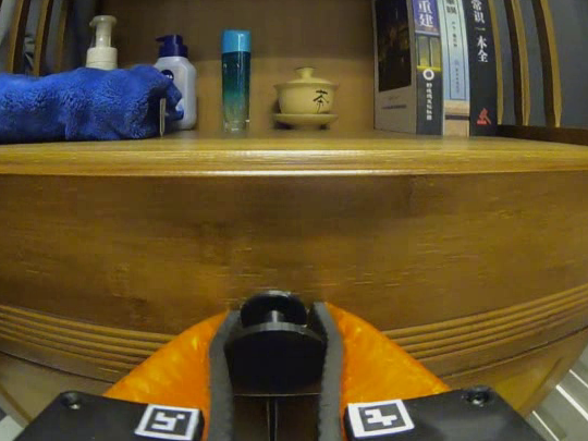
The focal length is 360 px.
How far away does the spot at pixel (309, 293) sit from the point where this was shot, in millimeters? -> Looks like 158 mm.
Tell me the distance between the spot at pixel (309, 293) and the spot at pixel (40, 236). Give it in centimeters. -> My estimate is 13.2 cm.
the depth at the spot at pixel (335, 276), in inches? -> 6.2 in or so.
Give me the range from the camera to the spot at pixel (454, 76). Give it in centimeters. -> The camera is 33.1 cm from the spot at pixel (454, 76).
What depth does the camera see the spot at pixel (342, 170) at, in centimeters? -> The spot at pixel (342, 170) sits about 14.1 cm away.
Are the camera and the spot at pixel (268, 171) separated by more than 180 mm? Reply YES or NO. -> NO.
